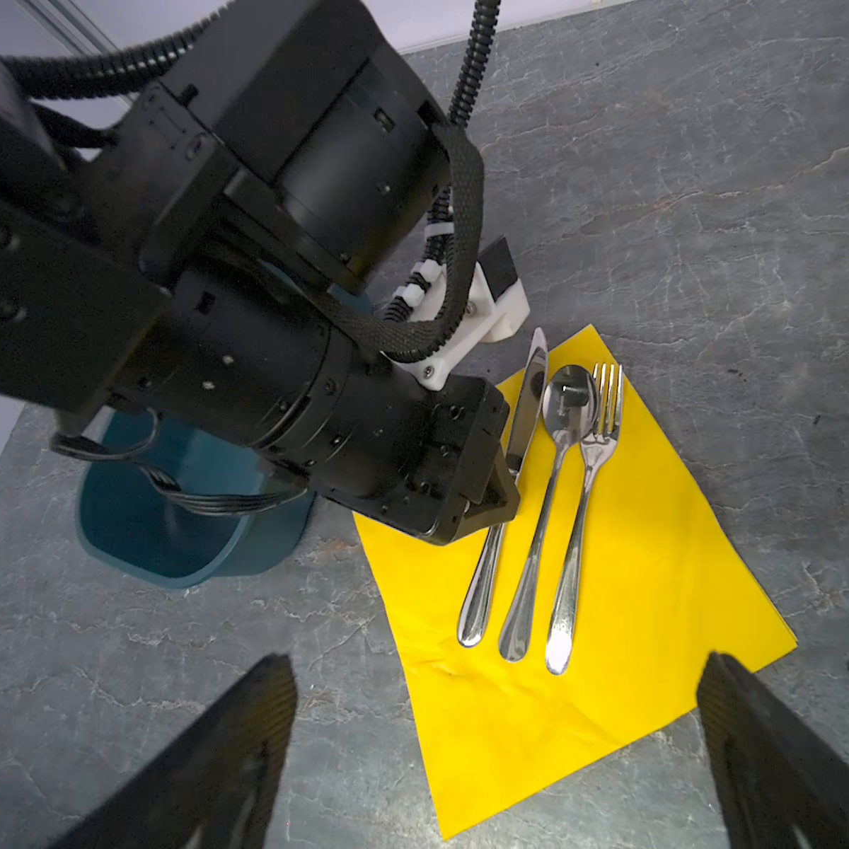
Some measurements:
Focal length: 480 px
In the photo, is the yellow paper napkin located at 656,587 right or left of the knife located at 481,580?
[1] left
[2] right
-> [2]
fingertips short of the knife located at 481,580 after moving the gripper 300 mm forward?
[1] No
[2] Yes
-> [1]
